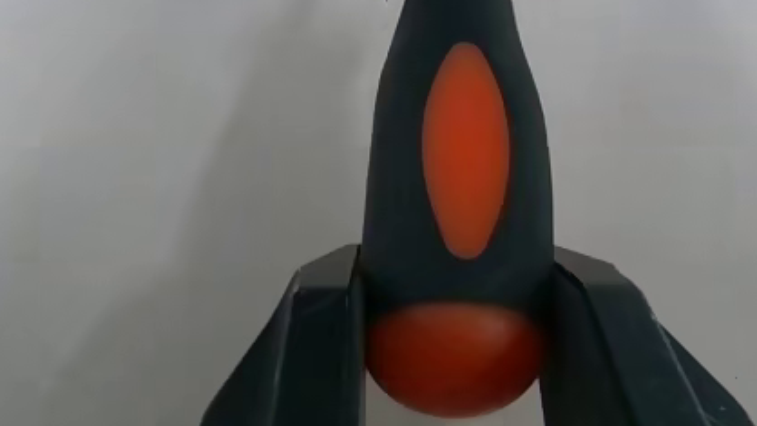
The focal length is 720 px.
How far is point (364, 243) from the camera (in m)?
0.09
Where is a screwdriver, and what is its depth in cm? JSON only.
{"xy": [464, 145], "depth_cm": 8.8}
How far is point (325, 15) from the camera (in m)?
0.19
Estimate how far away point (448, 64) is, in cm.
9.4
